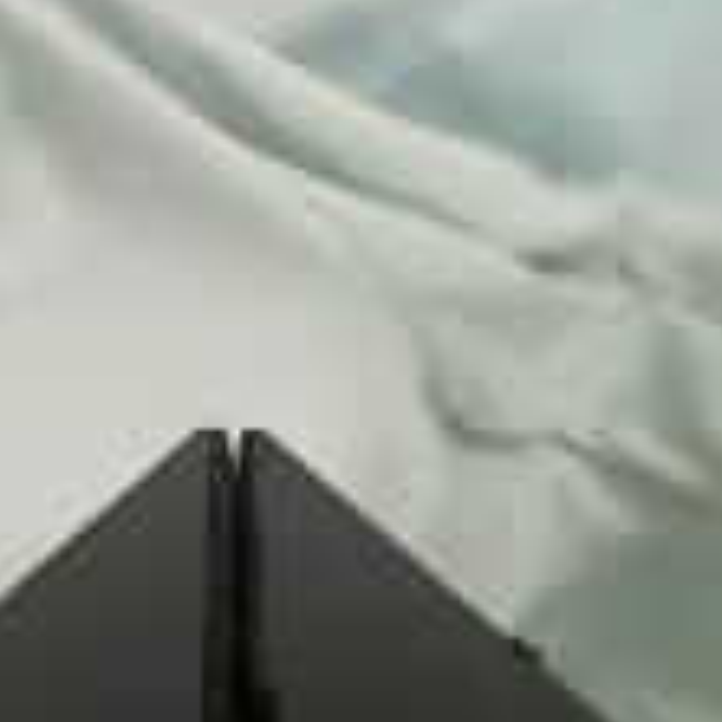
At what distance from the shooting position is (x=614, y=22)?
442mm

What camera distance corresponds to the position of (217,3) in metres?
0.347

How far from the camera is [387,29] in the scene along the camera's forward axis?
384mm

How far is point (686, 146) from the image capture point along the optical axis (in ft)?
1.582

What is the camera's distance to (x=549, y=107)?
434mm

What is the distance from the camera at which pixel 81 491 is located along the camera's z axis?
1.194ft

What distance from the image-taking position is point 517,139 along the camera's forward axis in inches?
16.94

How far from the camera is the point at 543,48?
42.5cm

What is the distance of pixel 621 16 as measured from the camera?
0.442m
